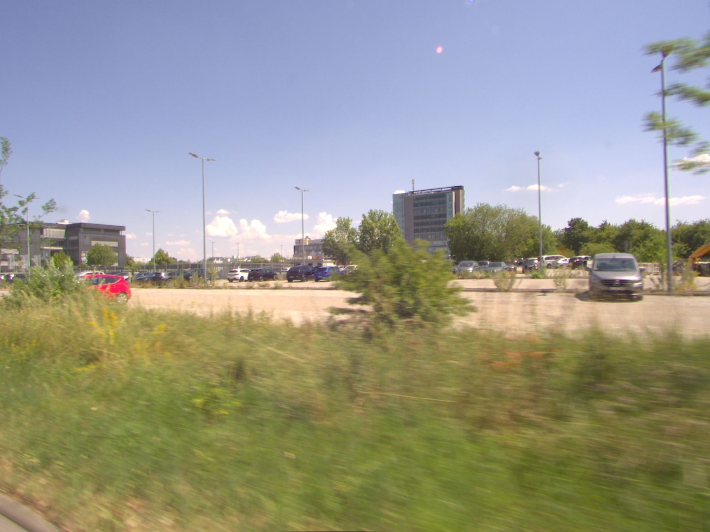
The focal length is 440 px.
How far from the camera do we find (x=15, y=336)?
761 cm

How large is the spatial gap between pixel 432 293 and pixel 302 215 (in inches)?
1727

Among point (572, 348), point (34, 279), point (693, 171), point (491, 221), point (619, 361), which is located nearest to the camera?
point (693, 171)

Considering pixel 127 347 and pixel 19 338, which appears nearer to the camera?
pixel 127 347

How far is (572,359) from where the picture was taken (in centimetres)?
561

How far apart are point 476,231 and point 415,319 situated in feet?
167

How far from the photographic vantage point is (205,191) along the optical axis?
114 feet

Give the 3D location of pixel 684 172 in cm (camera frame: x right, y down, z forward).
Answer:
(300, -82, 416)

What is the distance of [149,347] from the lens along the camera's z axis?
238 inches

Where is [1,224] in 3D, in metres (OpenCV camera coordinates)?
(-9.49, -1.07, 11.23)

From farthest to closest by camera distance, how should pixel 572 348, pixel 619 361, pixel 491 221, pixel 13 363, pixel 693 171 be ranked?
pixel 491 221 → pixel 13 363 → pixel 572 348 → pixel 619 361 → pixel 693 171

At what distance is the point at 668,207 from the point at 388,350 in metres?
19.3

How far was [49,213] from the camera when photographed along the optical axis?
39.1 feet

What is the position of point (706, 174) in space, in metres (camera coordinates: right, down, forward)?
(3.10, -0.77, 4.03)

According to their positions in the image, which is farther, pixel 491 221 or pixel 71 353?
pixel 491 221

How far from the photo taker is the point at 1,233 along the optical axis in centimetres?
1128

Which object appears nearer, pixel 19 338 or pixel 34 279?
pixel 19 338

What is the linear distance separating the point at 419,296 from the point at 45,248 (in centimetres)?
1064

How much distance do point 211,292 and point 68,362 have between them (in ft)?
75.5

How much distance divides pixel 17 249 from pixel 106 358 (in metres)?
8.10

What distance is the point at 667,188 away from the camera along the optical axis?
20356 millimetres

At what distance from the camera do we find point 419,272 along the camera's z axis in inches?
304

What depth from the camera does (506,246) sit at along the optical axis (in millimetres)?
56444
